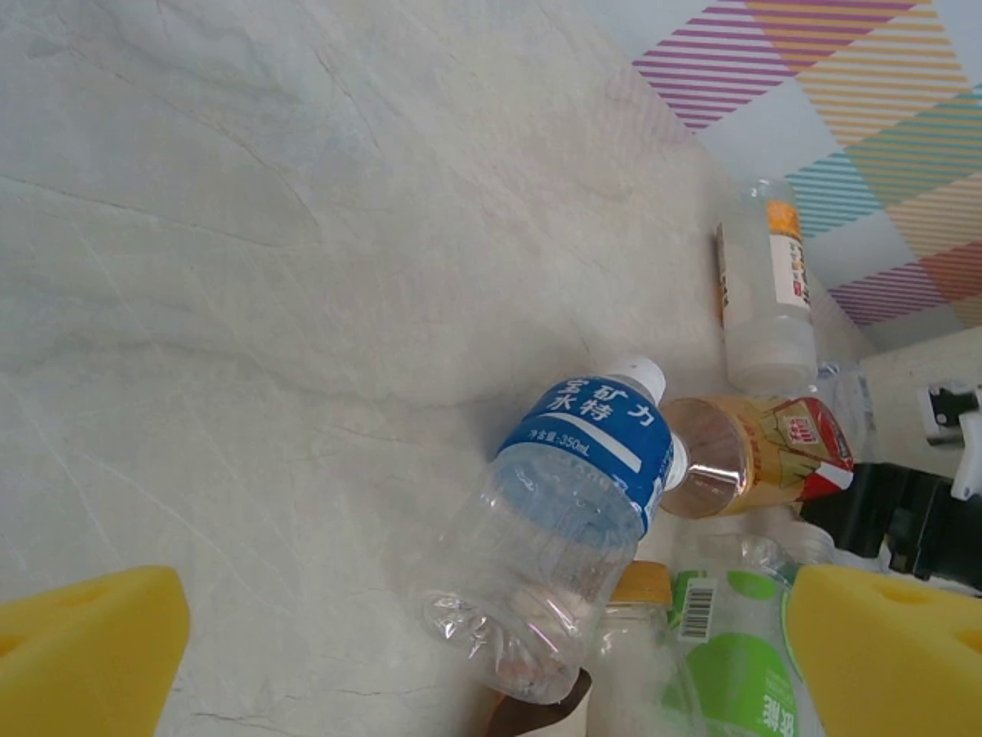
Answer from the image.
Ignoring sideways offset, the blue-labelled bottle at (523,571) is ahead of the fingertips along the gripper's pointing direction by 8.6 centimetres.
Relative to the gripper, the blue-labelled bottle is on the right.
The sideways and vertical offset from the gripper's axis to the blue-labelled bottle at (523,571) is 1.4 centimetres right and 7.9 centimetres down.
